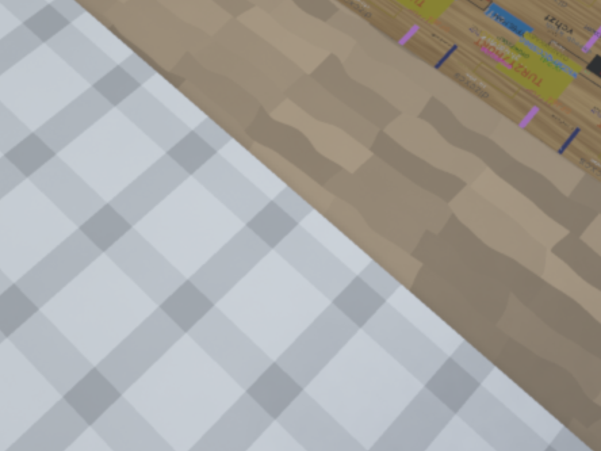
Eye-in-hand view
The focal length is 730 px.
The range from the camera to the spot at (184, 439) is twenty centimetres.
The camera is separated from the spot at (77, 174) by twenty-three centimetres.
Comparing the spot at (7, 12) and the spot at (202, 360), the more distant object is the spot at (7, 12).
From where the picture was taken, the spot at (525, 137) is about twenty-four centimetres away.
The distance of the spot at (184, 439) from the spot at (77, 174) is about nine centimetres.
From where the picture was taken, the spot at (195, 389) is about twenty-one centimetres away.
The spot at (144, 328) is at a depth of twenty-one centimetres.
